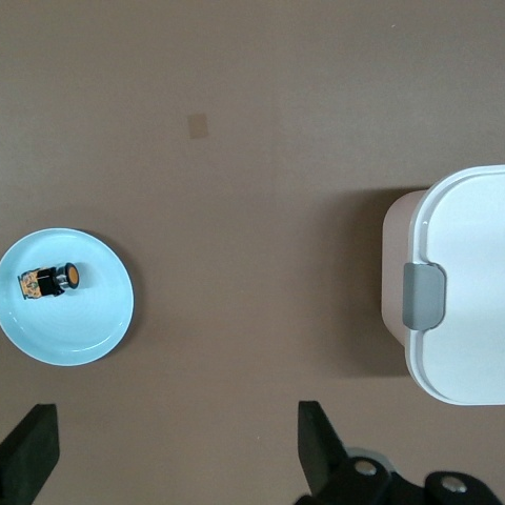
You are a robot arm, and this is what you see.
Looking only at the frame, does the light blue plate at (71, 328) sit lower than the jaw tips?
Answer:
No
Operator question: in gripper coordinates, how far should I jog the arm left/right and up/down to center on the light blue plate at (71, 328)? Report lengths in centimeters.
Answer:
Left 17.5 centimeters, then down 7.0 centimeters
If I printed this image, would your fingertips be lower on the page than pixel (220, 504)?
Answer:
No
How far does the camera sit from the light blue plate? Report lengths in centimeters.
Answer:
55.5 centimeters
